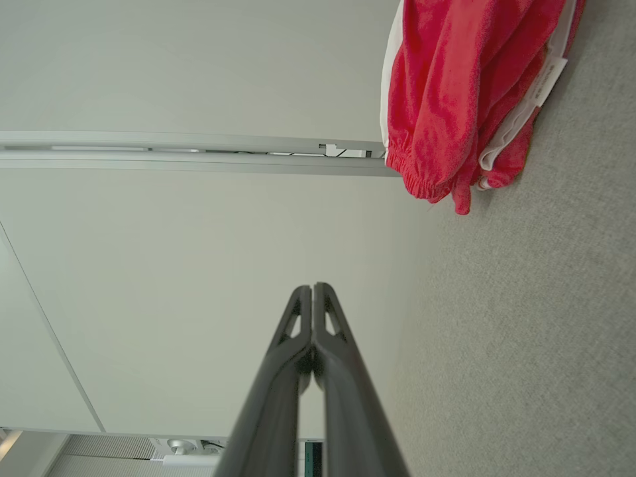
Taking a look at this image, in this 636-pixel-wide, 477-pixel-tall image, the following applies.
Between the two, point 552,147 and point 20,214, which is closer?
point 552,147

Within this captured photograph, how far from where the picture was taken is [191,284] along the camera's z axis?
2.399 ft

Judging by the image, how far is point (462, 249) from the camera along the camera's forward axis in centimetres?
30.3

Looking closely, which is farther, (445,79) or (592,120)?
(445,79)

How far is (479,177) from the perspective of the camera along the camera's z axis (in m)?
0.231

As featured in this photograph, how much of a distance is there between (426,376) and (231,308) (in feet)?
1.674

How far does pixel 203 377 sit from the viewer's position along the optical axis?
0.875 m

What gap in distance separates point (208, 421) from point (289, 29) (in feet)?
3.405

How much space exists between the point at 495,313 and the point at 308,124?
462 mm

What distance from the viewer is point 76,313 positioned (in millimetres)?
762

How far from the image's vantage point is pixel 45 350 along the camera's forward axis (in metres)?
0.815

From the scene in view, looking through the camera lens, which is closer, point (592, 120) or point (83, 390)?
point (592, 120)

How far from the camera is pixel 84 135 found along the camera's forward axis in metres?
0.559

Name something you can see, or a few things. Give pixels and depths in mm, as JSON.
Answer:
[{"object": "garment", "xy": [462, 92], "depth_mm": 179}]

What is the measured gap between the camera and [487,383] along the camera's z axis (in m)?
0.243

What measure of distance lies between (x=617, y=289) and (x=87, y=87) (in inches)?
28.29

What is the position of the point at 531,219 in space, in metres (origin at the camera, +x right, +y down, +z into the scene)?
(0.129, -0.011, 0.199)

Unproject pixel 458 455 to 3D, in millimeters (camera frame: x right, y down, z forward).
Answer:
(126, 196, 293)
